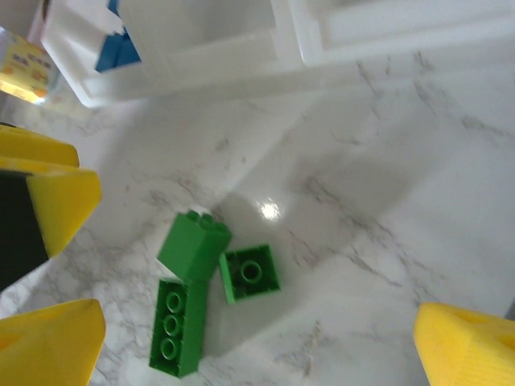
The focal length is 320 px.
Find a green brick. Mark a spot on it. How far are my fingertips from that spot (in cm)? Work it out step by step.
Where the fingertips would meet: at (259, 317), depth ≈ 9.3 cm
Green brick: at (195, 243), depth ≈ 21.4 cm
Ahead = object depth - fingertip depth = 21.4 - 9.3 = 12.1 cm
Right of the fingertips ≈ -4.2 cm
Down from the fingertips ≈ -0.4 cm
Total distance = √(ahead² + right² + down²) = √(12.1² + (-4.2)² + (-0.4)²) = 12.8 cm
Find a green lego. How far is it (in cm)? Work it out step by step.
Location: (247, 269)
Opposite edges: (223, 279), (274, 267)
Span in the image = √((274 - 223)² + (279 - 267)²) = 52 px
Real span ≈ 3.4 cm
Distance from the camera = focal length · real span / span in the image = 320 · 3.4 / 52 = 20.9 cm
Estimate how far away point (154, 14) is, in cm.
23.6
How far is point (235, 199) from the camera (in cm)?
24.3
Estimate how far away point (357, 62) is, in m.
0.213
